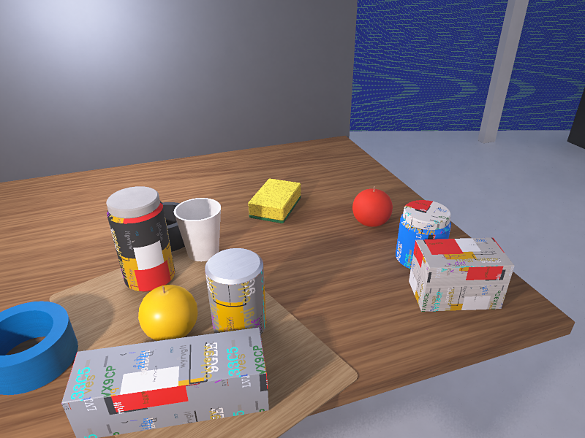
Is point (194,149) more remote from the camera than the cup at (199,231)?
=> yes
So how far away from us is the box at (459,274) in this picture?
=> Close to 61.7 centimetres.
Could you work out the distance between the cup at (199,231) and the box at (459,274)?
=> About 39.4 centimetres.
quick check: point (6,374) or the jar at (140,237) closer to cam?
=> Point (6,374) is closer.
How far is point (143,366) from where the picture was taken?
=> 48.6 centimetres, roughly.
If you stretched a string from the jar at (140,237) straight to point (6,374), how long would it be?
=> I'd say 22.5 centimetres.
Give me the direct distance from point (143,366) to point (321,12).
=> 90.5 centimetres or so.
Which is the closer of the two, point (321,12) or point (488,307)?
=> Point (488,307) is nearer.
